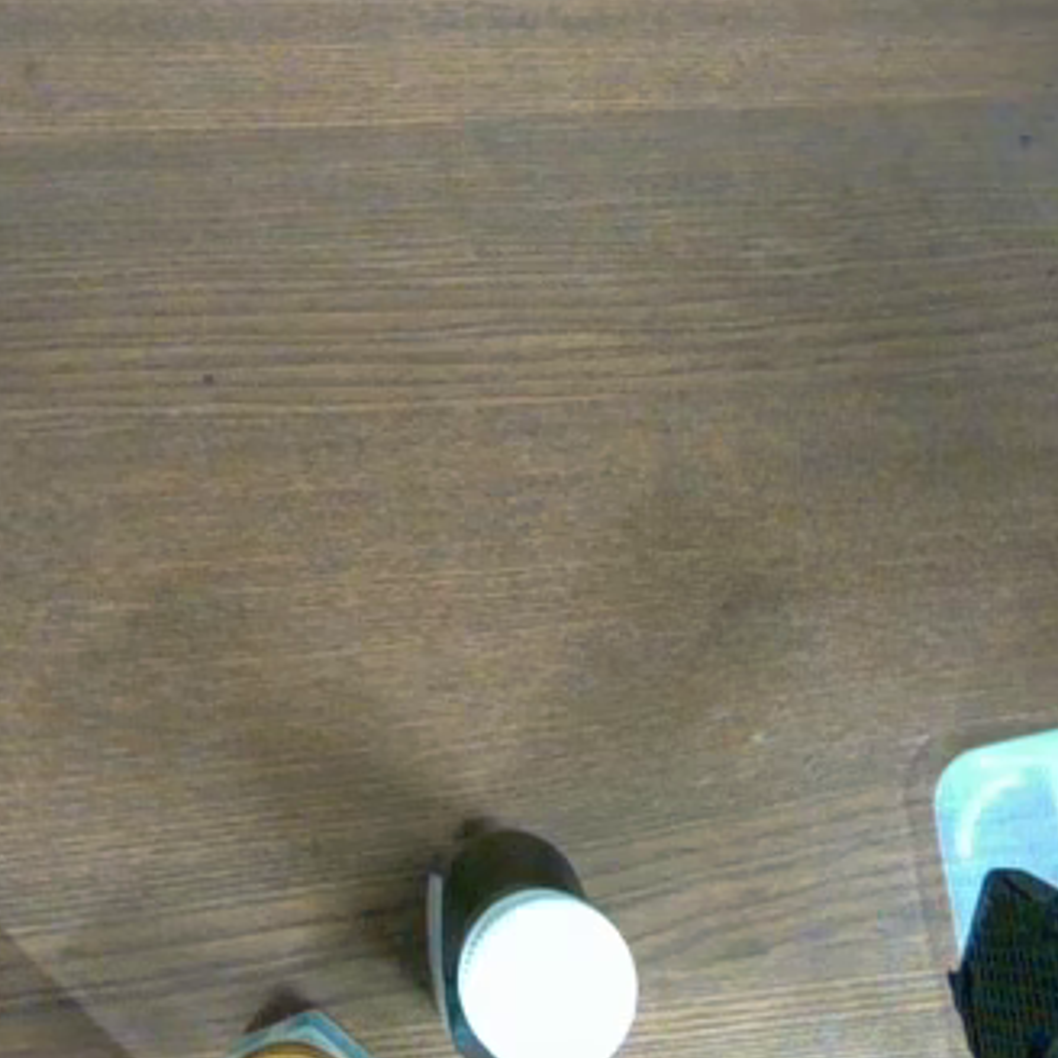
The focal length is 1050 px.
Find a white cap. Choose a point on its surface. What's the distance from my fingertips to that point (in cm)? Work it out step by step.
Where the fingertips would meet: pixel (454, 934), depth ≈ 9.5 cm
White cap: pixel (546, 966), depth ≈ 18.0 cm
Forward = object depth − fingertip depth = 18.0 − 9.5 = 8.5 cm
Right of the fingertips ≈ 1.5 cm
Down from the fingertips ≈ 3.6 cm
Distance = √(forward² + right² + down²) = √(8.5² + 1.5² + 3.6²) = 9.4 cm
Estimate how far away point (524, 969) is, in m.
0.180
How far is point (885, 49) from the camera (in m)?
0.379
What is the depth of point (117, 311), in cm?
32.9
